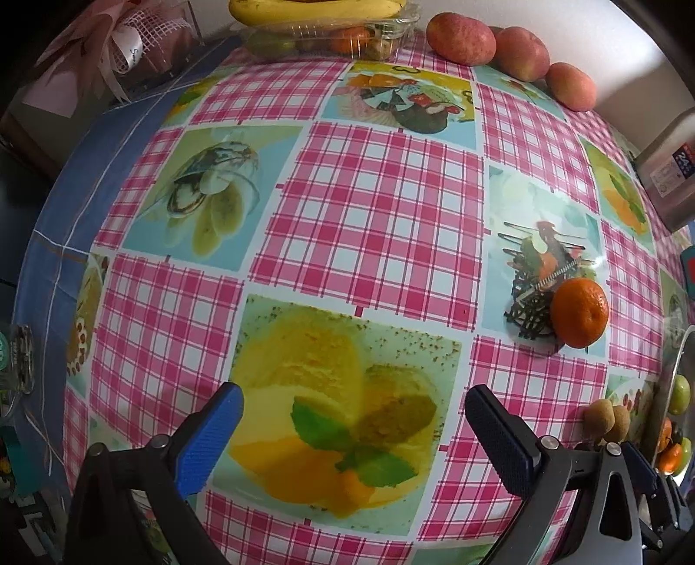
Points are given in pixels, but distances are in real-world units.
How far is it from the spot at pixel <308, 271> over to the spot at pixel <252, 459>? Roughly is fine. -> Approximately 10 cm.
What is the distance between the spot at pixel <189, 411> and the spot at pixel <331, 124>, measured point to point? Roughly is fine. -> Approximately 20 cm.
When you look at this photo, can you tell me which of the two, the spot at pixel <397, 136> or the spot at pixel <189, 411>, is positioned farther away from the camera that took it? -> The spot at pixel <397, 136>.
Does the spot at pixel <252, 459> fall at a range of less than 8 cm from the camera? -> No.
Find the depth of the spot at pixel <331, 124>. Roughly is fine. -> Approximately 15 cm.
